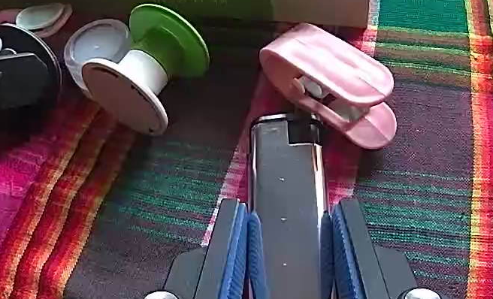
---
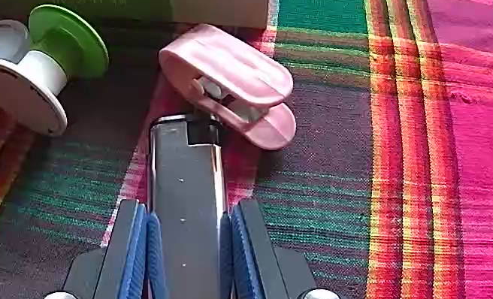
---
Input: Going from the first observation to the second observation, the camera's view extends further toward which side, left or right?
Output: right
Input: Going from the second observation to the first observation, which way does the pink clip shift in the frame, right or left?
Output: right
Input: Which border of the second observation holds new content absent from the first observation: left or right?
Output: right
